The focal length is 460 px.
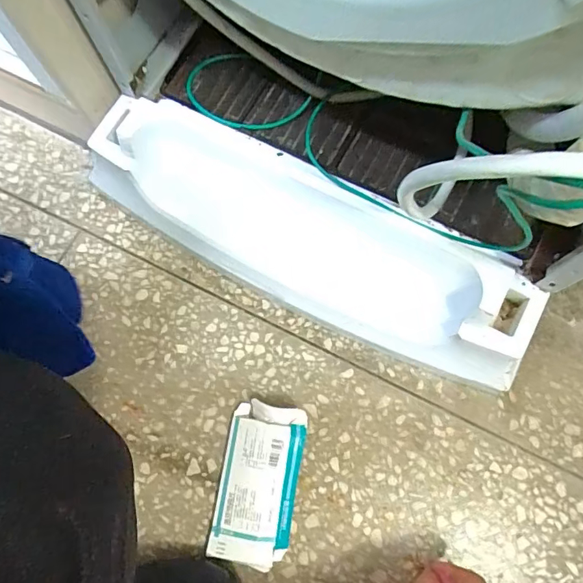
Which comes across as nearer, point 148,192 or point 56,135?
point 148,192

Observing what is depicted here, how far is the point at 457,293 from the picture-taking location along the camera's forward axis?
420mm

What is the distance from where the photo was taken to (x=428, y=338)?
0.443 m

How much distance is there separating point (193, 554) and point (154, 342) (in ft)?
0.707

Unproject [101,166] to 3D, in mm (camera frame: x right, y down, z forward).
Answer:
(-196, -129, 474)

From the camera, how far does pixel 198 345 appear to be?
50.2cm

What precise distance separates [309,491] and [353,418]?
0.085 metres

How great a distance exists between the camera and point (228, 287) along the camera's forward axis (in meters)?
0.518

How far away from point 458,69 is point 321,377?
31.7cm

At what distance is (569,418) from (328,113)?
15.96 inches

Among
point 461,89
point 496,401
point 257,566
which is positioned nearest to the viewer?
point 461,89

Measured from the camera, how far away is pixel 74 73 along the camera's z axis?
1.431ft

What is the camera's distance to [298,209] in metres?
0.434

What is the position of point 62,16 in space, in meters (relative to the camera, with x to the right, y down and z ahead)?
(-0.193, -0.232, 0.387)

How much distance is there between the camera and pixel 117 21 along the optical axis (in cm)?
45.9

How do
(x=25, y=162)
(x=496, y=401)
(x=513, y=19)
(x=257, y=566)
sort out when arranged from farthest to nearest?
(x=25, y=162), (x=496, y=401), (x=257, y=566), (x=513, y=19)

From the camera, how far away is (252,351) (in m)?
0.499

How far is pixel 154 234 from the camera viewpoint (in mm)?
533

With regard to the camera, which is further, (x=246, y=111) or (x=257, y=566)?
(x=246, y=111)

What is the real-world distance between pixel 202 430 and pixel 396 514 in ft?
0.697

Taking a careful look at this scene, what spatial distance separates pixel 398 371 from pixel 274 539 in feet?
0.678

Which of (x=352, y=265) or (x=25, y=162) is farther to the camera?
(x=25, y=162)

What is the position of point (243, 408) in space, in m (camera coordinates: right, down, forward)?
(-0.050, 0.121, 0.479)
